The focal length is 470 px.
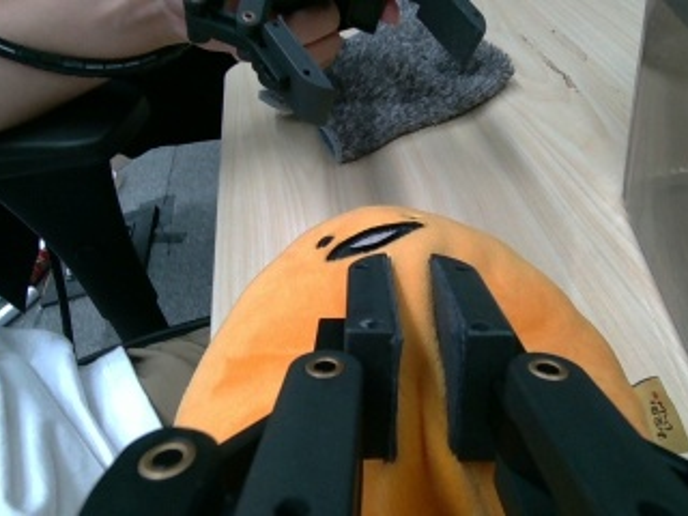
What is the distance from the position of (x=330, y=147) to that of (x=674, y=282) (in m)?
0.222

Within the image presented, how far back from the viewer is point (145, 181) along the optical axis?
5.466 feet

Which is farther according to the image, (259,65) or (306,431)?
(259,65)

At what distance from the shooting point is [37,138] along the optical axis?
33.5 cm

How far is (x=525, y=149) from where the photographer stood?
293mm

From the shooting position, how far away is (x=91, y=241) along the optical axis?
446mm

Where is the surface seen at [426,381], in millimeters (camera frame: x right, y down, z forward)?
(16, 23, 86)

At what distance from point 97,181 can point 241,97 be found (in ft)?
0.471

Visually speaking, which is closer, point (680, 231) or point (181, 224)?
point (680, 231)

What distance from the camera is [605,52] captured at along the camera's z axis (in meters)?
0.341

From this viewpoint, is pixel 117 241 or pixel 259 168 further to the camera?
pixel 117 241

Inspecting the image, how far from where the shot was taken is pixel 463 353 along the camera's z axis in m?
0.073

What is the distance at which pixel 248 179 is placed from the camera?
34.0 centimetres

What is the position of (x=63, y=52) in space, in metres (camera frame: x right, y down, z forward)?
(-0.186, -0.136, 0.315)

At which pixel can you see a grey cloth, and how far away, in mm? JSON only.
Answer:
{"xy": [411, 76], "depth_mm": 320}

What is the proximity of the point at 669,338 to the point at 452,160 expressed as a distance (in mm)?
162

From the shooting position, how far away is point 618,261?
22.4 cm
